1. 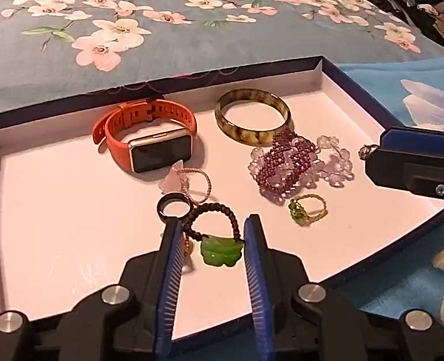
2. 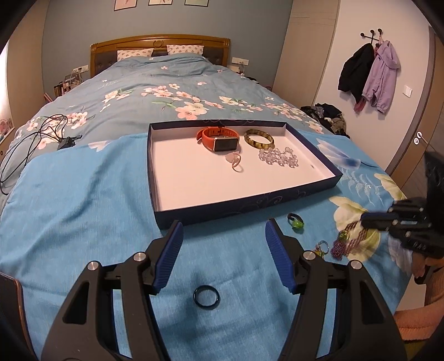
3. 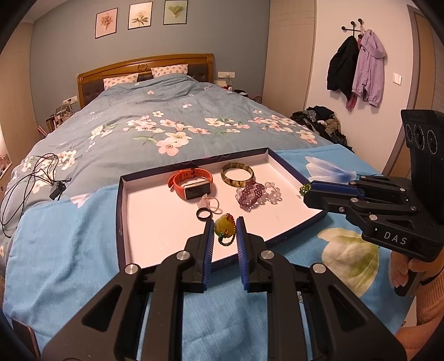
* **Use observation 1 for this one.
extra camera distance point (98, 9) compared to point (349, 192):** 320 mm
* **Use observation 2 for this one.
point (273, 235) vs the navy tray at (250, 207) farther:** The navy tray at (250, 207)
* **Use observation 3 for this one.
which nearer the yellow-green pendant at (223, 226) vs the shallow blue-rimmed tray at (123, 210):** The yellow-green pendant
